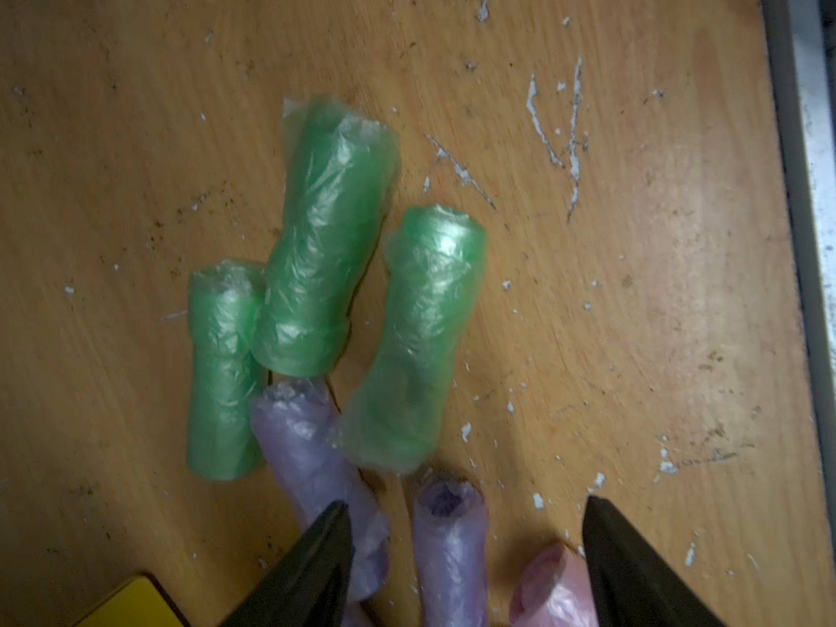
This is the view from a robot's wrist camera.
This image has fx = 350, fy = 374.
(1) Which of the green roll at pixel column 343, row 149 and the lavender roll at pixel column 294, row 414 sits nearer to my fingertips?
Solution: The lavender roll
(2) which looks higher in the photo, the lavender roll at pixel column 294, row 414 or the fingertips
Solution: The lavender roll at pixel column 294, row 414
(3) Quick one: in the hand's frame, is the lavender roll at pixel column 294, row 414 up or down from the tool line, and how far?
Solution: 2.0 cm down
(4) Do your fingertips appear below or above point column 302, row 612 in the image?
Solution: Above
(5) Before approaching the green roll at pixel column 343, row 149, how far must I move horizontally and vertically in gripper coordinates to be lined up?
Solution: 4.5 cm left, 8.1 cm up
